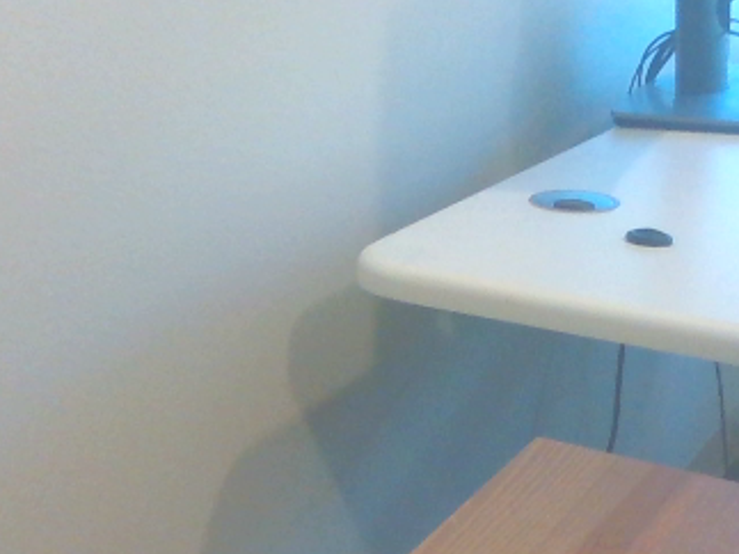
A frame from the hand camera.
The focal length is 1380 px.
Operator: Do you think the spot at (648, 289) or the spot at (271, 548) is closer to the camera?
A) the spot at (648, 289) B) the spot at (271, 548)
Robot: A)
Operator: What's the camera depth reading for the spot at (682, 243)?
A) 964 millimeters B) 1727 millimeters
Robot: A)
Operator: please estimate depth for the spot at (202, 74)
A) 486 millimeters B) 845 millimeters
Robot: B)
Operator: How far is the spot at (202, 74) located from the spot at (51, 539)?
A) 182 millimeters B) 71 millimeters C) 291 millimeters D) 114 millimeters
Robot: C)
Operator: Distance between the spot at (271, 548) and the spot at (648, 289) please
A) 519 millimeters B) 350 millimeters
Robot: B)
